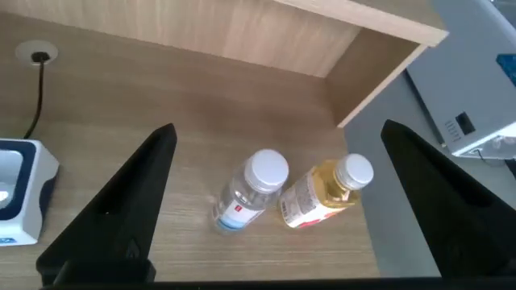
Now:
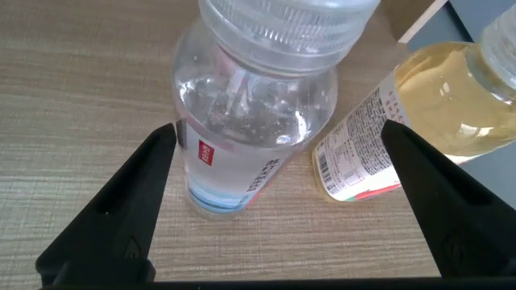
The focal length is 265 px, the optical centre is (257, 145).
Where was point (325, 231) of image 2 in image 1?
[283, 244]
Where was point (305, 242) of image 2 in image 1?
[272, 250]
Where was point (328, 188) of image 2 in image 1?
[286, 220]
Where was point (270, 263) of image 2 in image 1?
[253, 260]
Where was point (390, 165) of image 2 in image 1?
[311, 210]
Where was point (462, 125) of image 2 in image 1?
[333, 197]
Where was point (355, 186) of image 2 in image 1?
[297, 219]
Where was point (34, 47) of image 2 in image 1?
[125, 133]
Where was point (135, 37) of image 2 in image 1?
[180, 126]
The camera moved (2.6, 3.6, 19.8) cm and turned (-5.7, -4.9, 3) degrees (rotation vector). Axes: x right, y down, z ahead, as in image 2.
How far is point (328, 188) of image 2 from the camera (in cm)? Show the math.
Match in image 1: (286, 220)
Lens distortion: small
With the camera's turn undone = (286, 220) rotated by (5.7, 4.9, -3) degrees = (311, 191)
Parallax in x = 311 - 328 = -17 px
Pixels from centre = 311 - 257 = 54 px
Depth = (focal length · move right - pixels from centre · move ahead) / parallax = (265 · 2.6 - 54 · 19.8) / (-17) = (689 - 1069.2) / (-17) = -380.2 / (-17) = 22.4 cm
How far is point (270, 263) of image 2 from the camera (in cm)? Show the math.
Match in image 1: (253, 260)
Lens distortion: small
With the camera's turn undone = (253, 260) rotated by (5.7, 4.9, -3) degrees = (281, 230)
Parallax in y = 230 - 263 = -33 px
Pixels from centre = 230 - 145 = 85 px
Depth = (focal length · move down - pixels from centre · move ahead) / parallax = (265 · 3.6 - 85 · 19.8) / (-33) = (954 - 1683) / (-33) = -729 / (-33) = 22.1 cm
